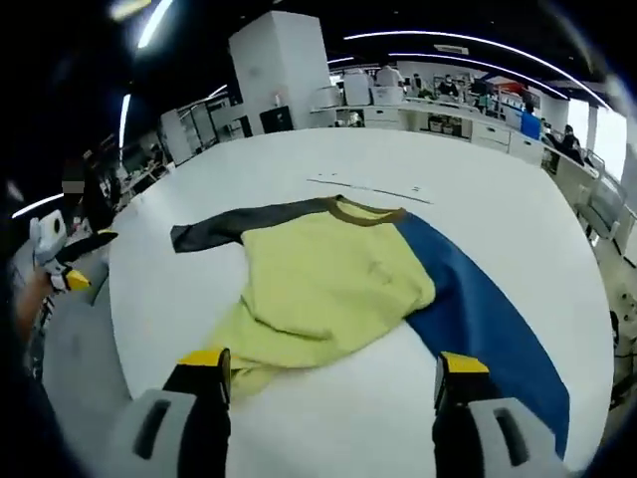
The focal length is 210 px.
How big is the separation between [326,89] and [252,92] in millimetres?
1212

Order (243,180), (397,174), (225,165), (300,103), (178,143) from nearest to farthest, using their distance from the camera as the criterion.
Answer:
1. (397,174)
2. (243,180)
3. (225,165)
4. (300,103)
5. (178,143)

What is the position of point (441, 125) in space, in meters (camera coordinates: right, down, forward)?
(2.384, -2.747, 3.343)

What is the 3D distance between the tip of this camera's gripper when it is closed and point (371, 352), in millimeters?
78

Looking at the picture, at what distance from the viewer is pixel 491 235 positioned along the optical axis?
270 millimetres

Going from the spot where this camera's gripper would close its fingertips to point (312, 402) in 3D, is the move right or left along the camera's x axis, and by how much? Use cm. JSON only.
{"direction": "left", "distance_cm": 2.6}

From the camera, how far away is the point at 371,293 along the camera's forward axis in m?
0.231

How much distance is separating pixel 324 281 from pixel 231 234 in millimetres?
222

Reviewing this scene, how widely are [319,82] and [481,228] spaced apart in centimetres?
324.6

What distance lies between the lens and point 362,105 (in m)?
1.873

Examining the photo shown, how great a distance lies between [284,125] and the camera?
2277mm

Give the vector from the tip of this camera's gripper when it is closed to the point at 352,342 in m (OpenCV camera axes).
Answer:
(0.013, 0.030, 0.067)

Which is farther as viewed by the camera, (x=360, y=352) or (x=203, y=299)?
(x=203, y=299)

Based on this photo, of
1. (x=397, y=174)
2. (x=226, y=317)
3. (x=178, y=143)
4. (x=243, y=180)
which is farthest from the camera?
(x=178, y=143)

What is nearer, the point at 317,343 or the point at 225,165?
the point at 317,343

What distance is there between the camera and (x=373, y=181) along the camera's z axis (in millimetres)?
437

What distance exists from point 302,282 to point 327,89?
2.589 metres

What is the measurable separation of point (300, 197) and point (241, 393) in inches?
14.75

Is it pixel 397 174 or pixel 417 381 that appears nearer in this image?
pixel 417 381

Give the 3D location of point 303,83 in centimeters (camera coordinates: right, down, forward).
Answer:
(-34.1, -233.5, 211.5)

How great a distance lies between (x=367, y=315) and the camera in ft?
0.697

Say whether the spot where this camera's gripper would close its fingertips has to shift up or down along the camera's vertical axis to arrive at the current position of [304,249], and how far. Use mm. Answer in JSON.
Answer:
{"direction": "up", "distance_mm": 65}

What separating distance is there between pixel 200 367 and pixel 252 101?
3429mm

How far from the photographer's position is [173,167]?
1198 mm

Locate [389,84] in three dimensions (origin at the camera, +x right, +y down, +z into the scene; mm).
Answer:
(1160, -3257, 2868)

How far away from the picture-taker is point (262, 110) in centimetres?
238.0

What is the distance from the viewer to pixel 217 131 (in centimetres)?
518.0
